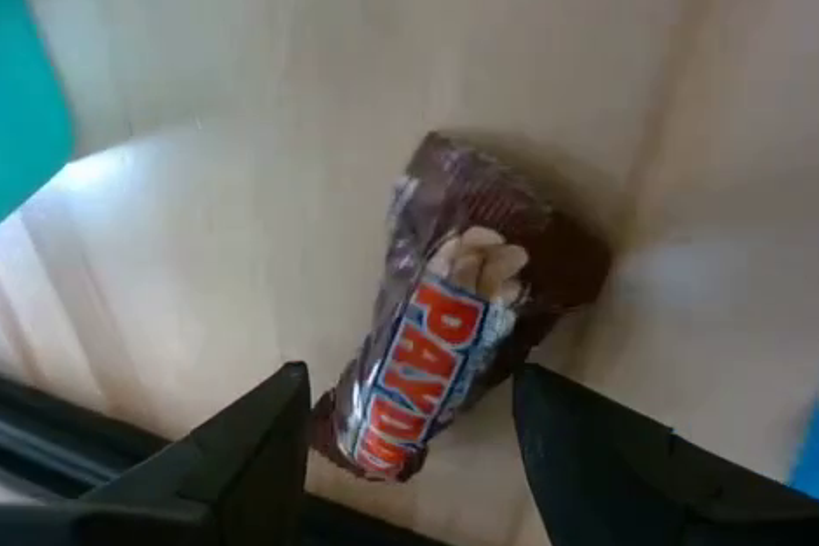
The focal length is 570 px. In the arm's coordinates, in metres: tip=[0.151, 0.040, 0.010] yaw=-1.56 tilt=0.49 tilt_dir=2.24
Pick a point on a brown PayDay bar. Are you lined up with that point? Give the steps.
Brown PayDay bar: pixel (453, 346)
Going straight down, the gripper lands at: (414, 386)
Error right in the image ~ 0.006 m
Error up in the image ~ 0.012 m
Image right, in the arm's axes = (cos(yaw), sin(yaw)) = (cos(-1.56), sin(-1.56)) = (0.011, -1.000)
Image up, in the arm's axes = (-sin(yaw), cos(yaw)) = (1.000, 0.011)
Move = error right * image right + error up * image up = 0.006 * (0.011, -1.000) + 0.012 * (1.000, 0.011) = (0.012, -0.006) m
New position = tip + move = (0.151, 0.040) + (0.012, -0.006) = (0.163, 0.034) m
Length of the move = sqrt(0.012**2 + (-0.006)**2) = 0.013 m
Lined up (within 0.02 m)? 0.013 < 0.02, so yes
